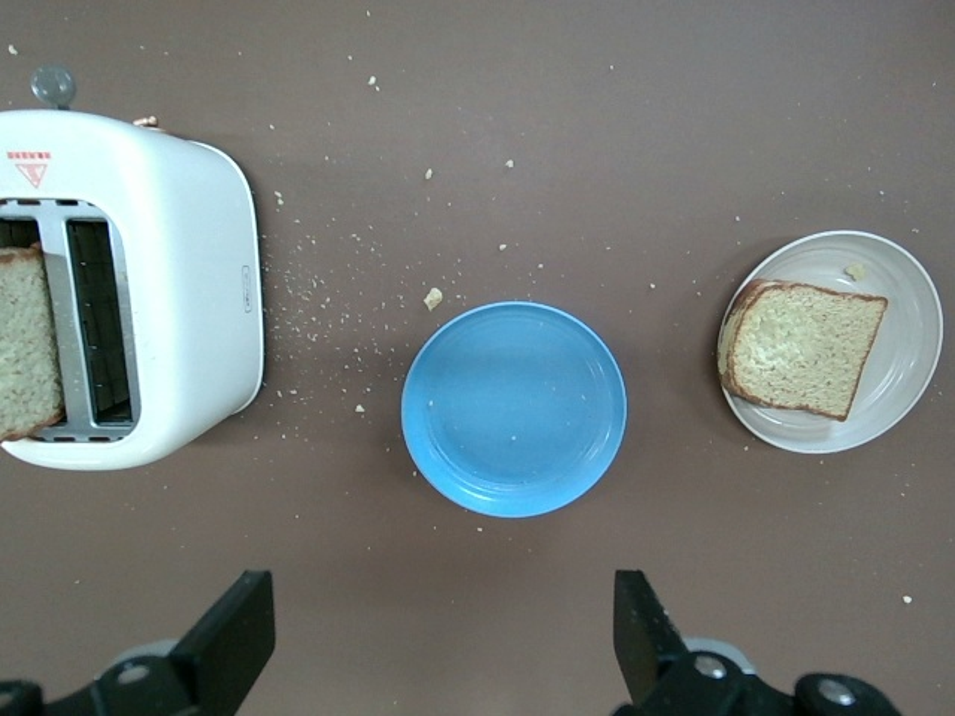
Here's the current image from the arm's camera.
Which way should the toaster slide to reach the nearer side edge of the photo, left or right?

left

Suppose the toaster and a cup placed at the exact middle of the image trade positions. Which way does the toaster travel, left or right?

right

